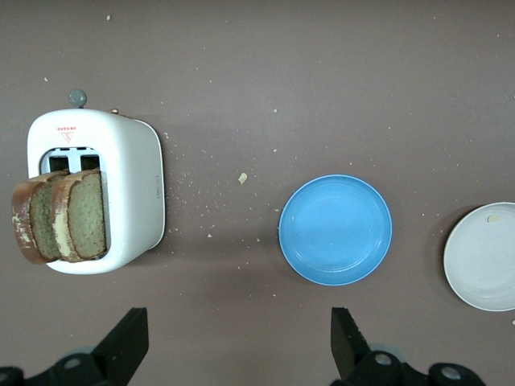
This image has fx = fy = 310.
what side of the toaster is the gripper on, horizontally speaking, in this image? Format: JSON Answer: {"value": "right"}
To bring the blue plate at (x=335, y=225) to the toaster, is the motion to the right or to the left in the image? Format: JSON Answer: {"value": "left"}
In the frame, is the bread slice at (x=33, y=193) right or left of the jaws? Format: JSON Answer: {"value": "left"}
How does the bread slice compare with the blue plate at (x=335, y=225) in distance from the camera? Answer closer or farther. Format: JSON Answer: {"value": "closer"}
